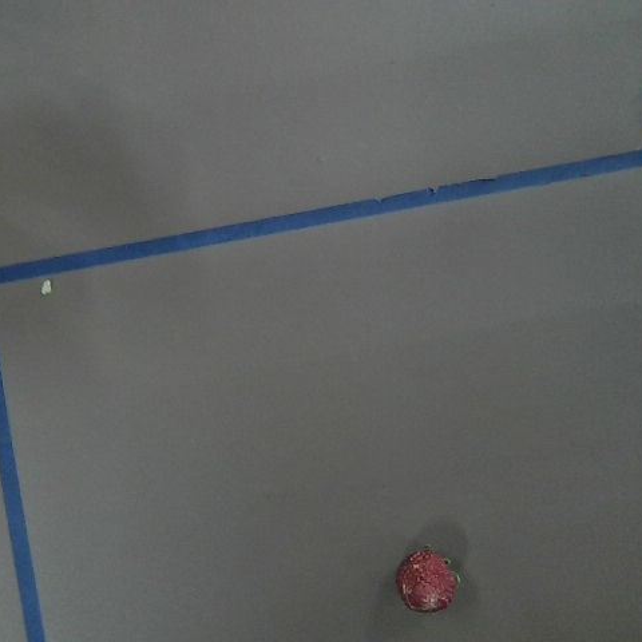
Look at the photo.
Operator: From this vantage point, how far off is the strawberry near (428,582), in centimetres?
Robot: 32 centimetres
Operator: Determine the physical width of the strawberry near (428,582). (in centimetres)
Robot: 3 centimetres
